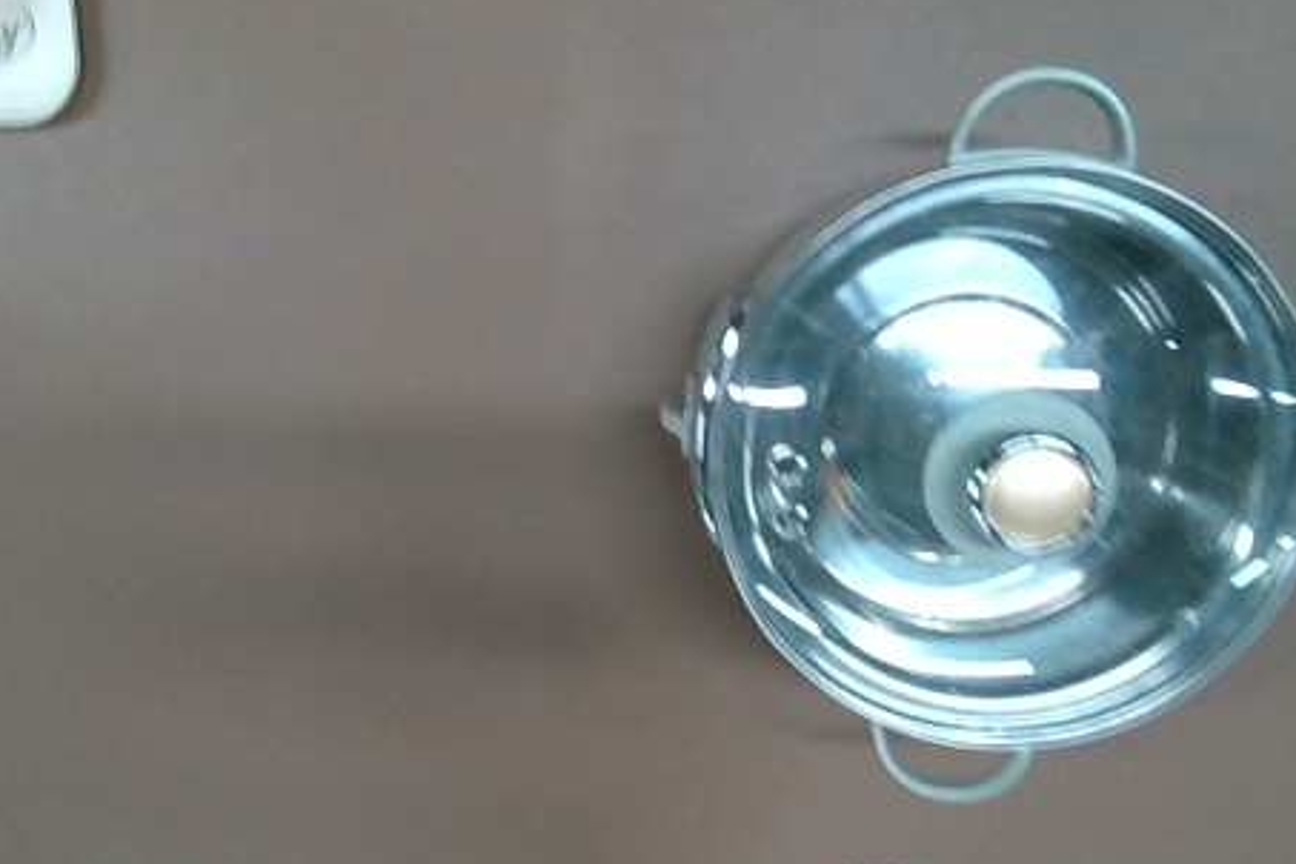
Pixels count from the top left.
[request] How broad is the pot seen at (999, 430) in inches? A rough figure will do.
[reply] 9 inches, roughly.
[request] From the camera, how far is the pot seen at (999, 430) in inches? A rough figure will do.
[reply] About 16 inches.
